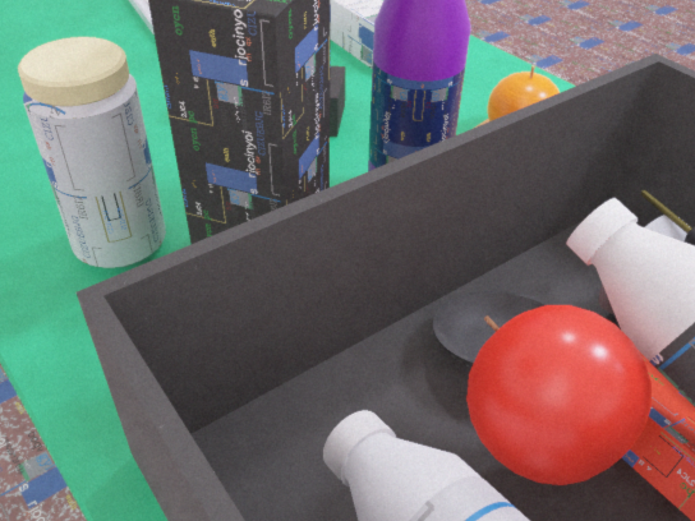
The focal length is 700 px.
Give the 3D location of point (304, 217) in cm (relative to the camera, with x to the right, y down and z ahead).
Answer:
(-2.0, -2.0, 32.4)

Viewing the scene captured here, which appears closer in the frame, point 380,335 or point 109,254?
point 380,335

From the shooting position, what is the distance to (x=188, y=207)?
0.423 meters

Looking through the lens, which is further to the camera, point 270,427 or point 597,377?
point 270,427

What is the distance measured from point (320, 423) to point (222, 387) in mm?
56

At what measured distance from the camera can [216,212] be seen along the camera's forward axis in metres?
0.417

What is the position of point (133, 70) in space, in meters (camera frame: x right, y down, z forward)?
(-0.205, -0.182, 0.664)

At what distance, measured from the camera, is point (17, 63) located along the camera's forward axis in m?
0.671

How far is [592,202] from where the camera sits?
497 mm

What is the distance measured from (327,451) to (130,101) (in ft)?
0.764

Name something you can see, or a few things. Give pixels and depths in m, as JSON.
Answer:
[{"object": "box", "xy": [245, 83], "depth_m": 0.348}, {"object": "jar", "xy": [95, 148], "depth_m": 0.396}, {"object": "bottle", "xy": [682, 317], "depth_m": 0.278}]

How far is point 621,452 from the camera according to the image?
11.20 inches

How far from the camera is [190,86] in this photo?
361 millimetres

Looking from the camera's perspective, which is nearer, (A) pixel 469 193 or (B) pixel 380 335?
(A) pixel 469 193

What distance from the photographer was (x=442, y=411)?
382 mm

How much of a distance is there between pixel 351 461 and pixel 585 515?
132 millimetres

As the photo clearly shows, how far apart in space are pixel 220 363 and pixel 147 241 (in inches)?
5.67

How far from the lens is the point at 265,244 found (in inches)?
12.54
